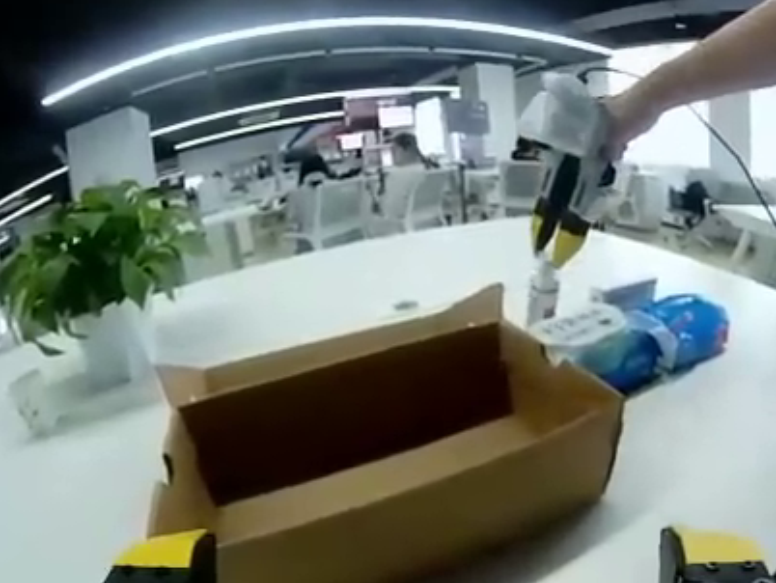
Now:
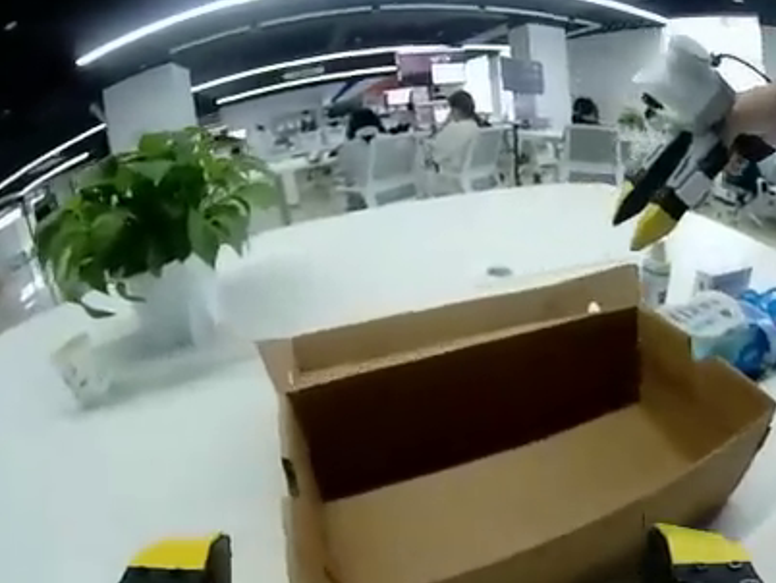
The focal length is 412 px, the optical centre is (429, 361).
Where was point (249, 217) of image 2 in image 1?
[182, 263]
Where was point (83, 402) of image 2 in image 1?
[35, 432]
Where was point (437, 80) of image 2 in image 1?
[384, 123]
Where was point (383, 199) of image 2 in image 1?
[328, 244]
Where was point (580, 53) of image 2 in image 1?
[526, 90]
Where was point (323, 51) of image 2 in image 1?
[278, 95]
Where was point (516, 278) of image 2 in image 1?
[419, 309]
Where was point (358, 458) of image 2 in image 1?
[244, 466]
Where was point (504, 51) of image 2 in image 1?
[454, 92]
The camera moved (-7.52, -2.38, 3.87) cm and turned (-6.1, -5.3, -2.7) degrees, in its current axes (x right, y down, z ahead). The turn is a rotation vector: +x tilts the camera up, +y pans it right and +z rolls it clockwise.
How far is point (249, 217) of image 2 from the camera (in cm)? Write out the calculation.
In image 1: (182, 263)
Lens distortion: too large to triangulate
Estimated depth ≈ 52.7 cm
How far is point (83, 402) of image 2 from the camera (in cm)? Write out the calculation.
In image 1: (35, 432)
Lens distortion: too large to triangulate
Estimated depth ≈ 41.8 cm
